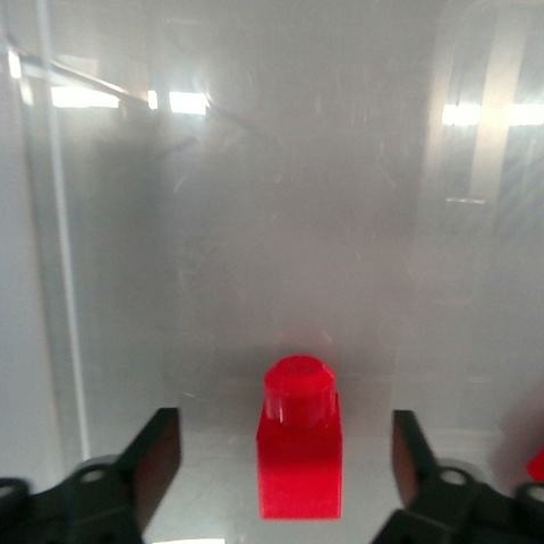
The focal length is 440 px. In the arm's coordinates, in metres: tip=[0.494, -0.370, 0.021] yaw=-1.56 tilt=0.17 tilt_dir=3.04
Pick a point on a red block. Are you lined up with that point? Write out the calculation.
Red block: at (300, 465)
Spot straight below the gripper: (285, 442)
Gap right in the image ≈ 0.007 m
Gap up in the image ≈ 0.004 m
Image right, in the arm's axes = (cos(yaw), sin(yaw)) = (cos(-1.56), sin(-1.56)) = (0.011, -1.000)
Image up, in the arm's axes = (-sin(yaw), cos(yaw)) = (1.000, 0.011)
Move = gap right · image right + gap up · image up = 0.007 · (0.011, -1.000) + 0.004 · (1.000, 0.011) = (0.004, -0.007) m
New position = tip + move = (0.494, -0.370) + (0.004, -0.007) = (0.498, -0.377) m
Length of the move = √(0.004² + (-0.007)²) = 0.008 m
Lined up (within 0.02 m)? 0.008 < 0.02, so yes
